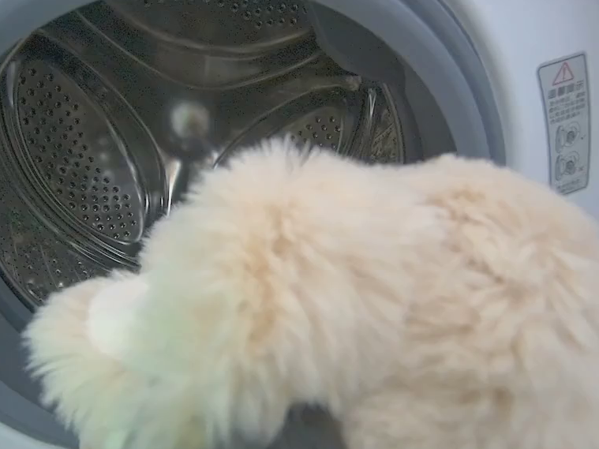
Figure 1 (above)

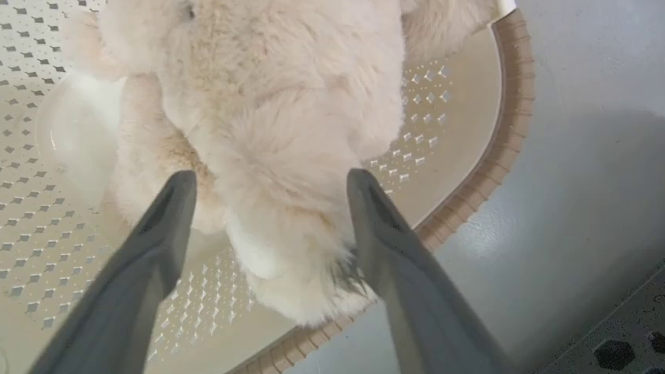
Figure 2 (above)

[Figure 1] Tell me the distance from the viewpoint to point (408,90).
0.218 m
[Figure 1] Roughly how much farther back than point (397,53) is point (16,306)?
0.061 m
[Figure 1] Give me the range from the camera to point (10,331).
0.232 m
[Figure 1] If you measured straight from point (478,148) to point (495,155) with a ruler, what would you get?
0.014 m
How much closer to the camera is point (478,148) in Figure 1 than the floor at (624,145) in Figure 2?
0.144 m
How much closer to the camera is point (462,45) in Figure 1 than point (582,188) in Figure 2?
0.170 m
